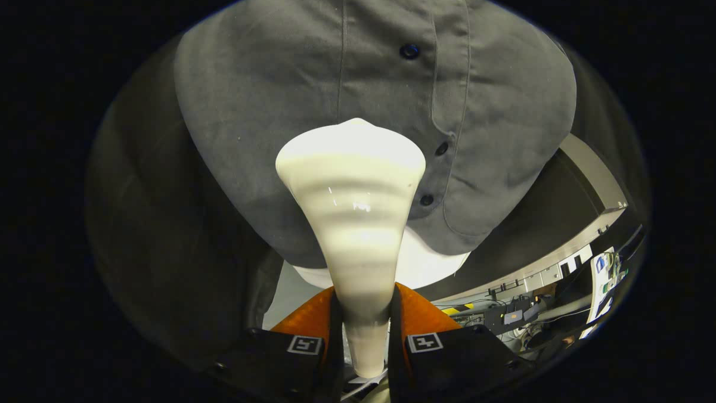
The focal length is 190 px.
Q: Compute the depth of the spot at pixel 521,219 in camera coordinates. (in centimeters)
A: 21.9 cm.
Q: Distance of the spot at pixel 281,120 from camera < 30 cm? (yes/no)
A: Yes.
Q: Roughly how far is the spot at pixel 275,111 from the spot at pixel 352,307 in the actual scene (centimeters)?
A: 17.7 cm.
